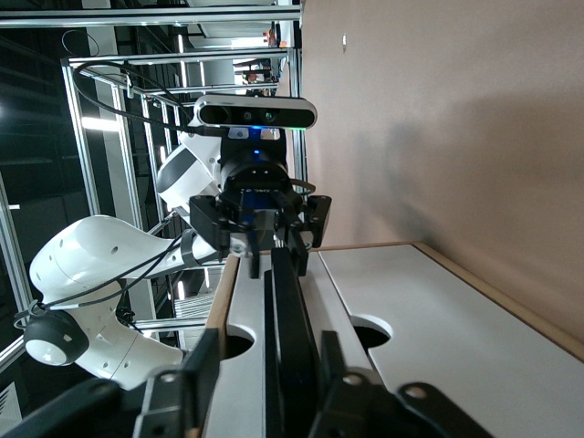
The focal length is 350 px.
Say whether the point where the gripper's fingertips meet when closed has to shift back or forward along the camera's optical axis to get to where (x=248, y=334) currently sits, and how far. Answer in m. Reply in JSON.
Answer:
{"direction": "forward", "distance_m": 0.044}

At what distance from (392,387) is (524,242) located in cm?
13.7

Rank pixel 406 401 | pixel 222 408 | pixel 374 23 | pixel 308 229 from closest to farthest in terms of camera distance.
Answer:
pixel 406 401
pixel 222 408
pixel 308 229
pixel 374 23

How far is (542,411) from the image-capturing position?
138mm

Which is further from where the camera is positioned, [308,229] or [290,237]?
[308,229]

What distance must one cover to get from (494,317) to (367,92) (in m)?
0.399

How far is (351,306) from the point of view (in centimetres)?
23.3

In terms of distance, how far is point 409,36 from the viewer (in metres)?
0.367

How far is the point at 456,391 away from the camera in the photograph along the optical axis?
0.151m

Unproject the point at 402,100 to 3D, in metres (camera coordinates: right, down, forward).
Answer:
(0.123, -0.136, 0.399)

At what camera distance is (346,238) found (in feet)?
2.463

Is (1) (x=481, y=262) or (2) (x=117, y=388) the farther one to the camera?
(1) (x=481, y=262)

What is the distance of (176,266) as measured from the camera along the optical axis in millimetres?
521

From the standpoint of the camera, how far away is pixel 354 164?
635 millimetres

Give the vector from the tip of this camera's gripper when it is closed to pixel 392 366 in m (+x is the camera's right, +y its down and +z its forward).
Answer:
(0.058, 0.011, 0.006)

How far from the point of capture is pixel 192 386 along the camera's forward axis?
4.75 inches

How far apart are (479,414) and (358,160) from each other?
19.76 inches

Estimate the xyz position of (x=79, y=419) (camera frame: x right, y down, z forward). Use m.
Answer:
(-0.059, 0.055, 0.096)

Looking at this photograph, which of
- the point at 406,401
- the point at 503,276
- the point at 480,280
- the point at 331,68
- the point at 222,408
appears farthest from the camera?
the point at 331,68

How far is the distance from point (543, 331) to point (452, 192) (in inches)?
5.61

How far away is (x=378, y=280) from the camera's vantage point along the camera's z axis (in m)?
0.275

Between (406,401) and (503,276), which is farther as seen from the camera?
(503,276)

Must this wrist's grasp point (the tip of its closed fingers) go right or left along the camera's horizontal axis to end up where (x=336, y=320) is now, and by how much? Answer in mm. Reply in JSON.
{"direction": "right", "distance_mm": 36}

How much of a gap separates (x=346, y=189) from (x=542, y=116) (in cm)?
51.6

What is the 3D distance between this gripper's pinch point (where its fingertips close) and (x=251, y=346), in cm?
4.7

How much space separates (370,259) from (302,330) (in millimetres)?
181

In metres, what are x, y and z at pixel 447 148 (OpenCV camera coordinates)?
(0.134, -0.063, 0.309)
